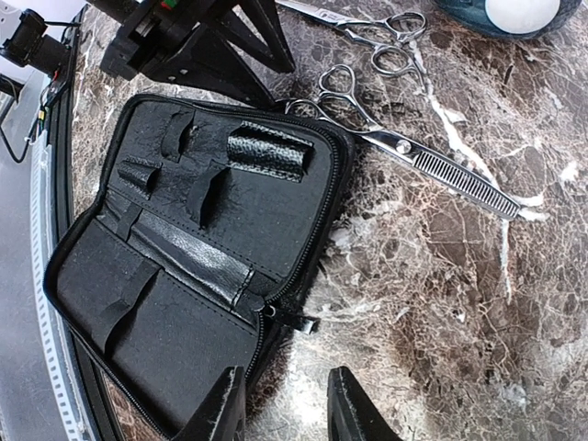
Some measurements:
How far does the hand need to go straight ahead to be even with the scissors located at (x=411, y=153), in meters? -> 0.100
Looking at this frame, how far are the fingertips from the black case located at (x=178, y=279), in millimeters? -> 127
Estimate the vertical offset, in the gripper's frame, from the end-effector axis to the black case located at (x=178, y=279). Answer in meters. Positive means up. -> -0.033
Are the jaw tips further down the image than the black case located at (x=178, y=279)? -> yes
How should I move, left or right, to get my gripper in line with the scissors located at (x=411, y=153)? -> right
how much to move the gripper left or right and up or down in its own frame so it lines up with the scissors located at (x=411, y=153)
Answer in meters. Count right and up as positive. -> (0.068, 0.051)
